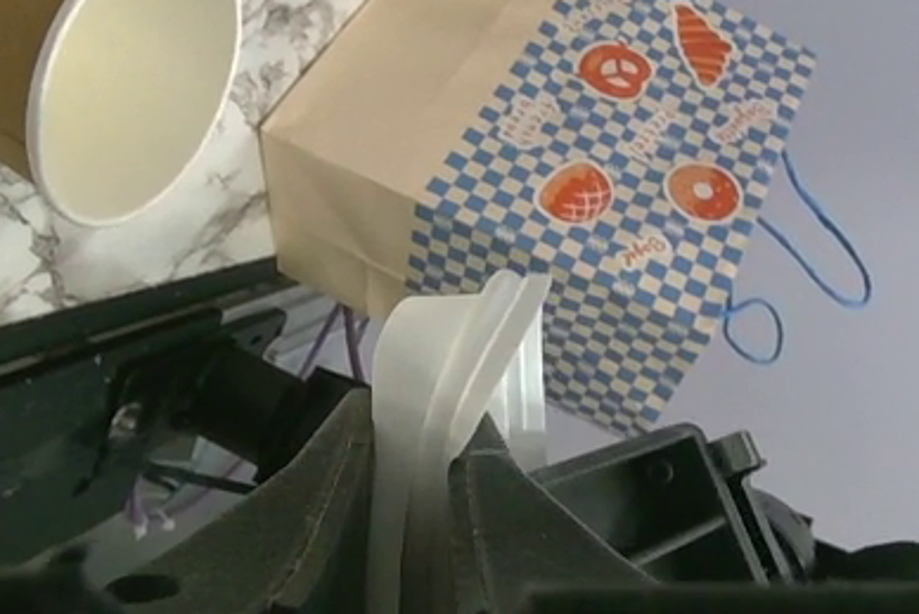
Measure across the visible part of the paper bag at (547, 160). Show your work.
Real size ≈ 27.8 cm
Edges: (326, 54), (742, 253)
Size in the image = √((742 - 326)² + (253 - 54)²) = 461 px
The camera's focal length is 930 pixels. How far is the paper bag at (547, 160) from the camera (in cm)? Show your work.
Distance = focal length · real size / size in the image = 930 · 27.8 / 461 = 56.1 cm
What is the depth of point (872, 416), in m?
0.80
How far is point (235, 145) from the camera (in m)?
0.52
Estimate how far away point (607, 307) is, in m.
0.51
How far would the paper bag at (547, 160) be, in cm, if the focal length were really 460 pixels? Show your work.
Distance = focal length · real size / size in the image = 460 · 27.8 / 461 = 27.7 cm
